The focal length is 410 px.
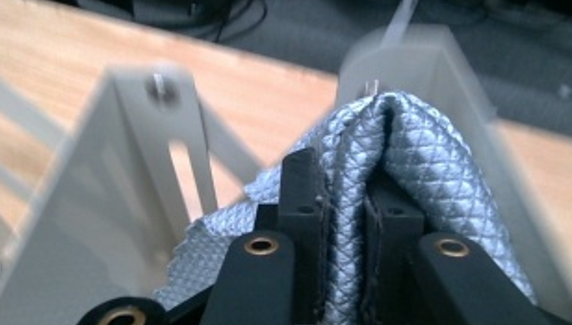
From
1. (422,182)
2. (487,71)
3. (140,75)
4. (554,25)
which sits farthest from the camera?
(554,25)

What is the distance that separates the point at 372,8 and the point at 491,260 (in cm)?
173.3

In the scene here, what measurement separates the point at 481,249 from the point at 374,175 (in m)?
0.03

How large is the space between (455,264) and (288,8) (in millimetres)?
1678

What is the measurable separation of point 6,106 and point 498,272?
15.0 centimetres

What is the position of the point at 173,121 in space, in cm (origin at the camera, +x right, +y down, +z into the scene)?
(-3.6, -1.3, 13.0)

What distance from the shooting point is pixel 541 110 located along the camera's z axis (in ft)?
4.20

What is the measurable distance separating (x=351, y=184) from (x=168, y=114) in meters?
0.07

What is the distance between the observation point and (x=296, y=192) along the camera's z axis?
84 millimetres

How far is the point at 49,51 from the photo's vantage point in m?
0.37

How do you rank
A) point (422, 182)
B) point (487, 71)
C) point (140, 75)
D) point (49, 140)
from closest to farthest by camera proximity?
point (422, 182) → point (140, 75) → point (49, 140) → point (487, 71)

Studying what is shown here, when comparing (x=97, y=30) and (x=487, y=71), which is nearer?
(x=97, y=30)

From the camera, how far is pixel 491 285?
6.0cm

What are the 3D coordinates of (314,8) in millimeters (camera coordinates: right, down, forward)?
(117, -618, 1627)

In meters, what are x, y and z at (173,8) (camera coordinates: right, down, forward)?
(-0.416, -0.572, 1.521)

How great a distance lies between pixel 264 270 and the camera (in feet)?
0.21

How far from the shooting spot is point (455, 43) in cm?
150.7

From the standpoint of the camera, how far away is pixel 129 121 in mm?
130

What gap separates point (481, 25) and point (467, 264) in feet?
5.91

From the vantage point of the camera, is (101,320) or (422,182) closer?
(101,320)

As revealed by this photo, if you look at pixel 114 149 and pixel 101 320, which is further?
pixel 114 149

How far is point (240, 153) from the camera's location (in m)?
0.14

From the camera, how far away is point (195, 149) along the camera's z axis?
139mm
